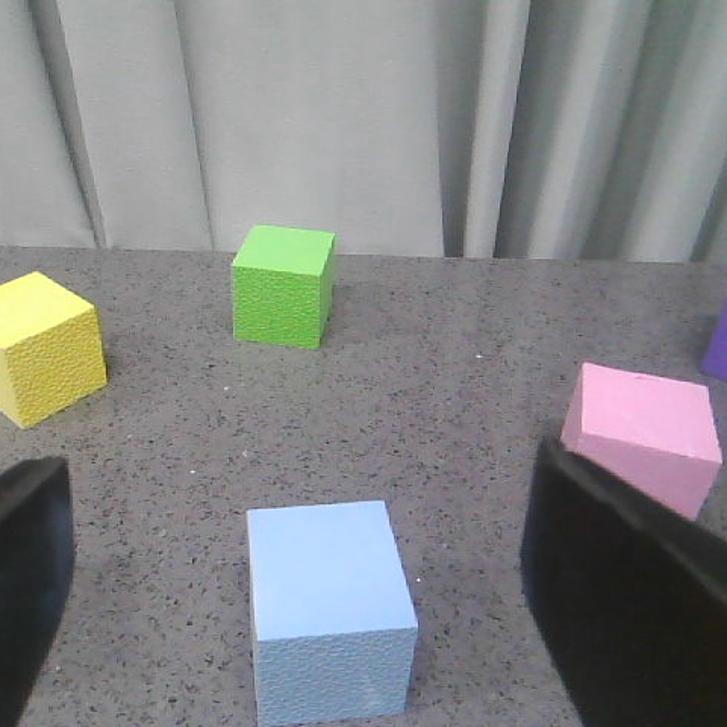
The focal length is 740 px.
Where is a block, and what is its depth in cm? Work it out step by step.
Position in the image: (333, 620)
Opposite edges: (252, 618), (412, 607)
Size in the image = sqrt((412 - 252)**2 + (618 - 607)**2) = 160 px
Actual size ~ 6.0 cm
Depth = focal length * actual size / size in the image = 740 * 6.0 / 160 = 27.8 cm
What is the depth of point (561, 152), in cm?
59.5
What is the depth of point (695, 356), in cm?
51.4
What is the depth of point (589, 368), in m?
0.402
